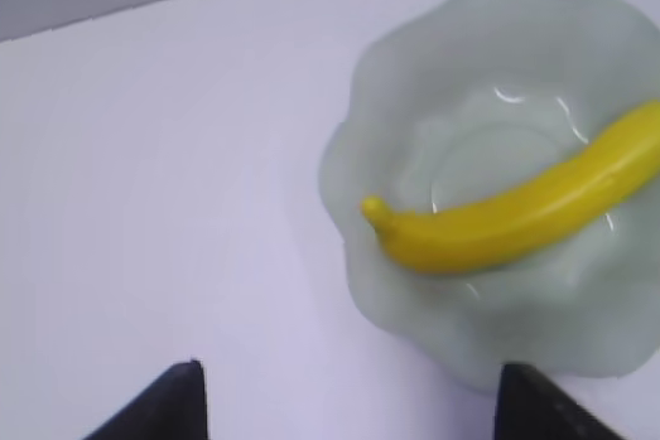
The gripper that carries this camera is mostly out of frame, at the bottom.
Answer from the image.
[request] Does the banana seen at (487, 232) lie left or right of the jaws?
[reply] right
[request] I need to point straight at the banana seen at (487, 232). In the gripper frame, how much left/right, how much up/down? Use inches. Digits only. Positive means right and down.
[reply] [3.1, 1.6]
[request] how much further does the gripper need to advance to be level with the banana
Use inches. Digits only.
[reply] 8.6
